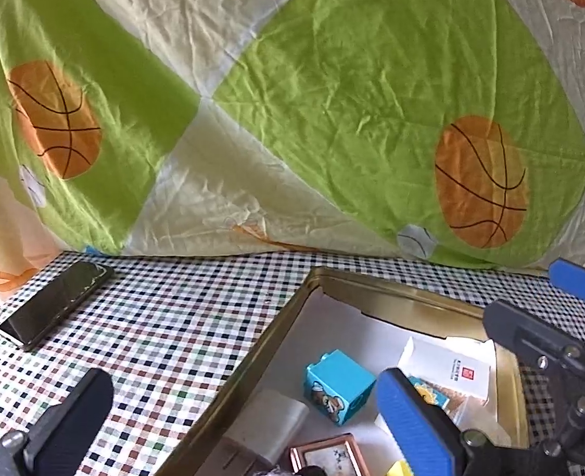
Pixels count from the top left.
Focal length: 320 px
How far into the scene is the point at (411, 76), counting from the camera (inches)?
~11.0 inches

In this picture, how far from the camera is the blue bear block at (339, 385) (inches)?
~7.4 inches

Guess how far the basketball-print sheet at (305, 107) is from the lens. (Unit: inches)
~11.8 inches

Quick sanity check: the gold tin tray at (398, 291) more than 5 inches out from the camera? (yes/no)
Yes

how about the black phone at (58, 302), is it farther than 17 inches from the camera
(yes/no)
No

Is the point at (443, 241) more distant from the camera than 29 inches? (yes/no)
No

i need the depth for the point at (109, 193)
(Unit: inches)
~13.1 inches

